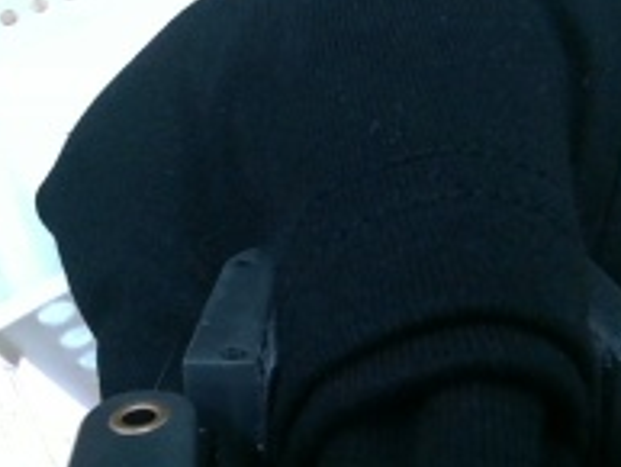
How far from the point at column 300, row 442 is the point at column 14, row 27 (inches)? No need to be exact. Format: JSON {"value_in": 13}
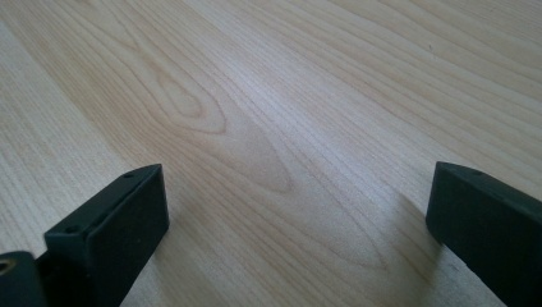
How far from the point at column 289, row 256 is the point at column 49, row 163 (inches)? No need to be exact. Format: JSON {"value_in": 4}
